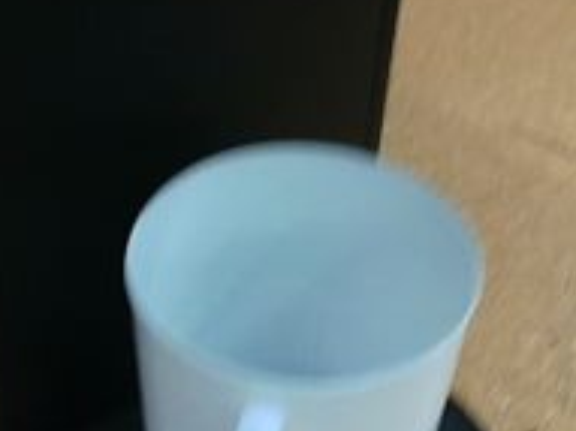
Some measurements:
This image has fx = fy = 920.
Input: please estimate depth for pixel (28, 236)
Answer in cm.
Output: It's about 20.7 cm away.
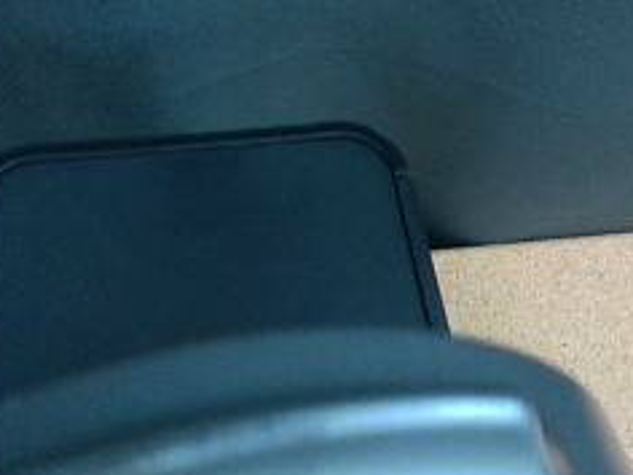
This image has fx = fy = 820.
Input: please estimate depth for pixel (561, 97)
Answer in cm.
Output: It's about 39.1 cm away.
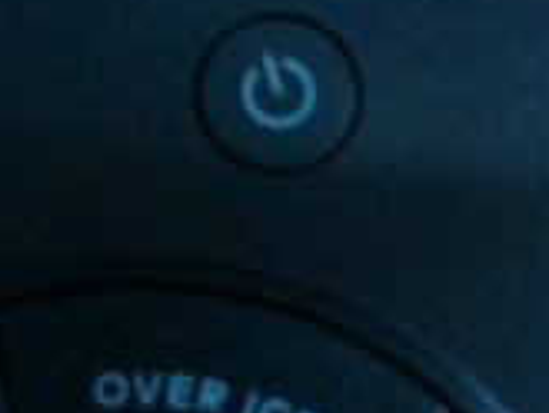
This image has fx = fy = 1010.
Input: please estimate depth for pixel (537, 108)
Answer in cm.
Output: It's about 7.7 cm away.
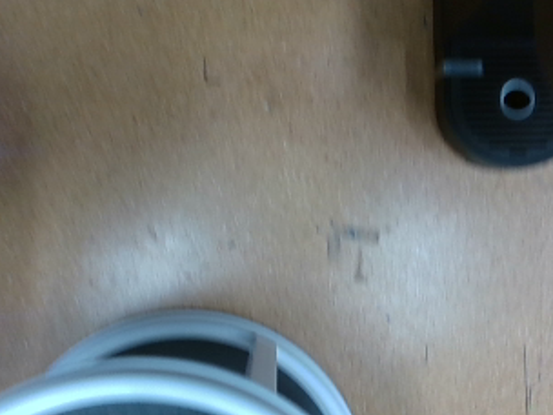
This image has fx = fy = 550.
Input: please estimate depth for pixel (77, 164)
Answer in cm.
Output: It's about 48.5 cm away.
